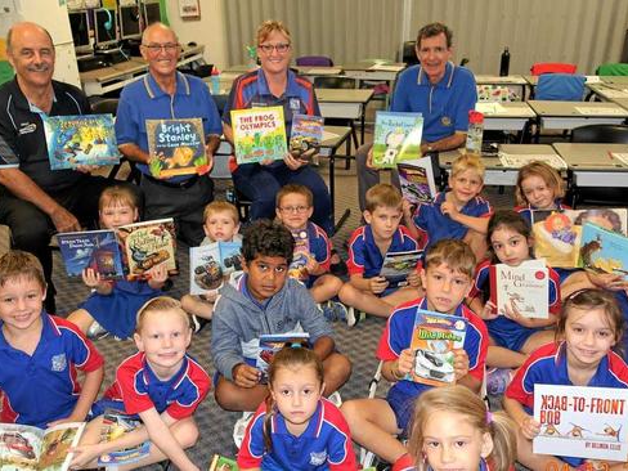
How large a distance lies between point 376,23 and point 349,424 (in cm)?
776

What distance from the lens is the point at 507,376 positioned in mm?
2936

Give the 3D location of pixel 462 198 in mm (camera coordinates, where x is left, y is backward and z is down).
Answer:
(-942, -3663, -232)

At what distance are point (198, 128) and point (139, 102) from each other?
49cm

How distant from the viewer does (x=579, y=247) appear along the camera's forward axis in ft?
9.83

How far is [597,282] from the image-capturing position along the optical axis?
9.31 feet

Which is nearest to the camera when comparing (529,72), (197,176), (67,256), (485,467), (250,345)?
(485,467)

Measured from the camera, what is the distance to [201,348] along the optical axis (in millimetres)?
3451

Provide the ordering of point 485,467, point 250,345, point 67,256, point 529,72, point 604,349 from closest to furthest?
point 485,467, point 604,349, point 250,345, point 67,256, point 529,72

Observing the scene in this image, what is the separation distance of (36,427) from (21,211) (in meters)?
1.81

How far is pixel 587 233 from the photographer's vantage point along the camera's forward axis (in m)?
2.88

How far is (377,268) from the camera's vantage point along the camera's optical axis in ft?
11.8

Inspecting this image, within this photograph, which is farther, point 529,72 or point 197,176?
point 529,72

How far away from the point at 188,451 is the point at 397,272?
59.2 inches

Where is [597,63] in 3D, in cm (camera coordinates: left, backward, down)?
(-421, -859, -255)

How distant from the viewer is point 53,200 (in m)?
3.79

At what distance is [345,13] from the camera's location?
8.93 m

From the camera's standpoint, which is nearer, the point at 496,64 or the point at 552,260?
the point at 552,260

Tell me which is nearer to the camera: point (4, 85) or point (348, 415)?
point (348, 415)

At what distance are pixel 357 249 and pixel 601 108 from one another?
10.3 feet

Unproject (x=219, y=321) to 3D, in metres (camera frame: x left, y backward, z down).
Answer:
(0.43, -2.61, 0.39)

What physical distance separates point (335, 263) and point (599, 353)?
83.0 inches

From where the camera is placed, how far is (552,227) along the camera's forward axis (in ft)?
10.3
